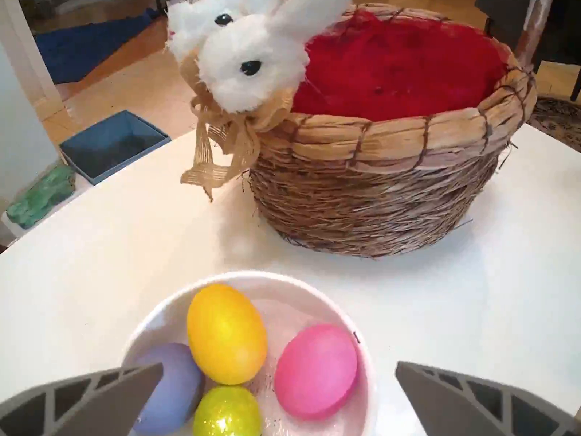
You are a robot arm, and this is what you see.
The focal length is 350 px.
Before the grasp: does the pink egg at (317, 370) fit within a 6 centimetres grip aperture? True or false? true
What's the range from the camera to the glittery green egg at (227, 434)? Reply in plain English. The depth is 16.1 centimetres.
I want to know how far the purple egg at (173, 388) is from the yellow egg at (227, 334). Reply in plain English. approx 3.7 centimetres
